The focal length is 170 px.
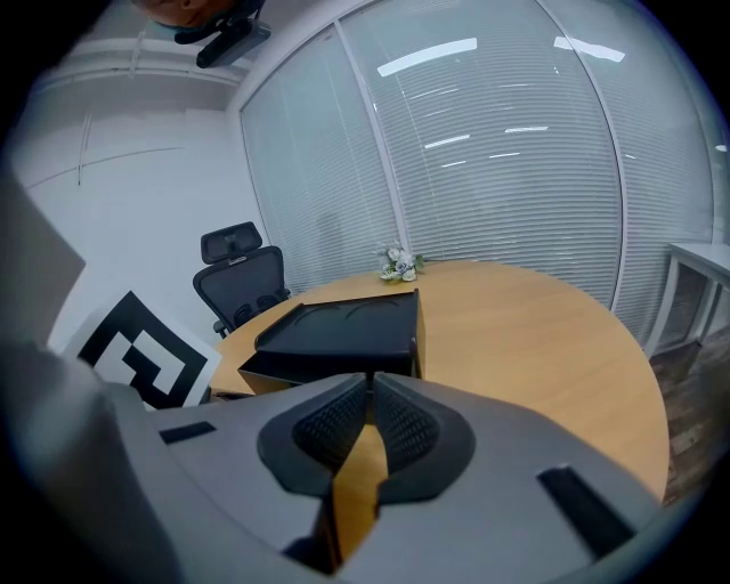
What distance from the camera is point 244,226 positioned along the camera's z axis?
70.8cm

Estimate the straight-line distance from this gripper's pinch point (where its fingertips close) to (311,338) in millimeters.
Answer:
122

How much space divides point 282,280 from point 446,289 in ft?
2.979

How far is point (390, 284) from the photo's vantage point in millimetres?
525

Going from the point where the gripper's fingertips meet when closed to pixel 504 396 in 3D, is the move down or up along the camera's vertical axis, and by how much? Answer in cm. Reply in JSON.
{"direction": "down", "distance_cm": 4.8}

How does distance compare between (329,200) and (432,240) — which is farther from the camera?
(329,200)

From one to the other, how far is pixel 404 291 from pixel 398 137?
2.154ft

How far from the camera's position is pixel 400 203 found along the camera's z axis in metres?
0.692

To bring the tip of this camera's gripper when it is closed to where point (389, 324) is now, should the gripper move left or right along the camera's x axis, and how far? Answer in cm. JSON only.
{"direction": "right", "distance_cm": 3.3}

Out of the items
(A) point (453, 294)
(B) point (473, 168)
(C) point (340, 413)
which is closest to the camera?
(C) point (340, 413)

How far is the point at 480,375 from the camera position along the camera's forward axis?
6.26 inches

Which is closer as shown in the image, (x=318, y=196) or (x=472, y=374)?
(x=472, y=374)

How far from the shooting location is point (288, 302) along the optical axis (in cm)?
64.2

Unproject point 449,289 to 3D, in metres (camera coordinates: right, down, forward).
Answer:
(0.197, -0.006, 0.388)

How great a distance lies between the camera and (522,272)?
36.0cm

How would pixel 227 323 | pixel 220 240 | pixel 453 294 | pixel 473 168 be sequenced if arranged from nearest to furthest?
pixel 453 294, pixel 473 168, pixel 220 240, pixel 227 323

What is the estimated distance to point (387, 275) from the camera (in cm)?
51.9

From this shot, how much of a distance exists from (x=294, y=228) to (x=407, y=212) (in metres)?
0.732

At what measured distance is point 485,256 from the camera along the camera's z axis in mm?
616

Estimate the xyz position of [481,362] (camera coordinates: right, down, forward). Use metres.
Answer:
(0.137, 0.084, 0.175)

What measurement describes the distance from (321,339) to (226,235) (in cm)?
79.4

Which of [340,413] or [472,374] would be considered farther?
[472,374]

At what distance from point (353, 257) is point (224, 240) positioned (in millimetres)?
648

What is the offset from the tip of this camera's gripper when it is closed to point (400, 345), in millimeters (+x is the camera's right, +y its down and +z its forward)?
(39, -3, 51)

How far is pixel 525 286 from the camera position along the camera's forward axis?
0.961 ft

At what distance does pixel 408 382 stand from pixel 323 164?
1.026m

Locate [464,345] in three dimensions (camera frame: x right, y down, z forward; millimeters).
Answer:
(133, 73, 212)
